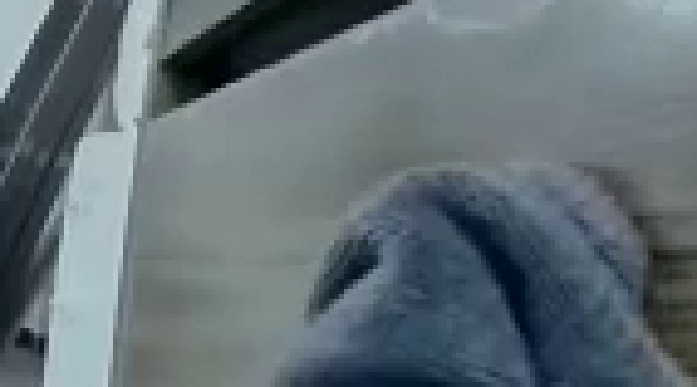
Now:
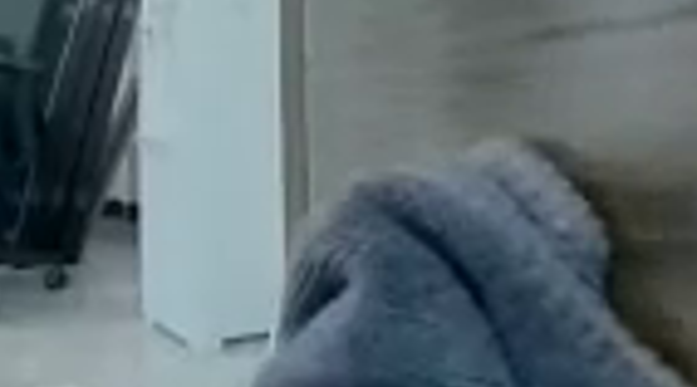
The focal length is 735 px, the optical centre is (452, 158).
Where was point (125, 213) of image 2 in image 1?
[34, 346]
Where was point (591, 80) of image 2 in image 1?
out of view
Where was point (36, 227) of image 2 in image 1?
out of view
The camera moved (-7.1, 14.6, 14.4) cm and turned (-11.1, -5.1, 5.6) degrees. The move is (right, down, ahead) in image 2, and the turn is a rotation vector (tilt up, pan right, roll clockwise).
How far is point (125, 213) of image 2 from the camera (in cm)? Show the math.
In image 1: (34, 346)
Lens distortion: too large to triangulate
Depth ≈ 320.2 cm
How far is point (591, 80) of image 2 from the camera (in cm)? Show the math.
In image 1: out of view, so can't triangulate
Depth ≈ 9.9 cm
